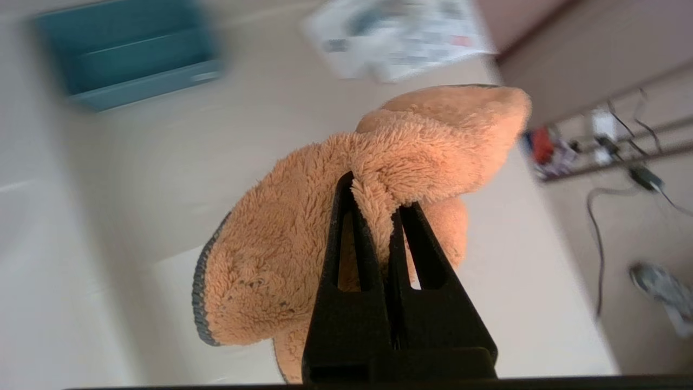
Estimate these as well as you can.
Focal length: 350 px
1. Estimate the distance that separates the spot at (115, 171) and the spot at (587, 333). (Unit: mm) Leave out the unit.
469
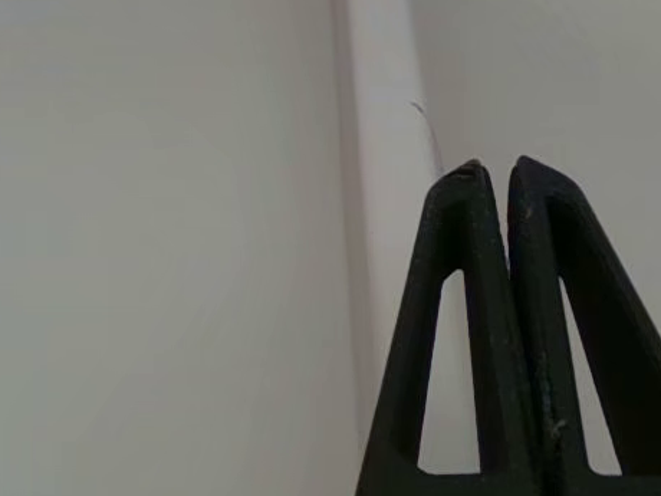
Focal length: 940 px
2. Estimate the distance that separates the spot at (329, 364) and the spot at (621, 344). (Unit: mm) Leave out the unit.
136
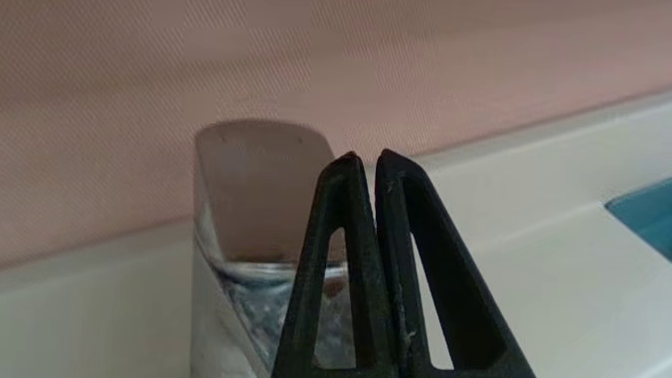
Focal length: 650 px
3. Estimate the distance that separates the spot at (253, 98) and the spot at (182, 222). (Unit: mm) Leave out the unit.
71
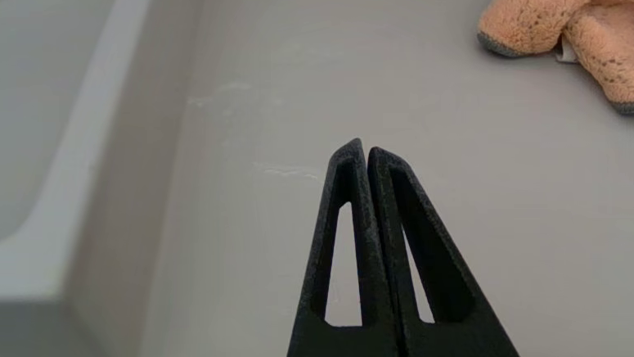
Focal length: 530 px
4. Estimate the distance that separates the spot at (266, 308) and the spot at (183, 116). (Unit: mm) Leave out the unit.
107
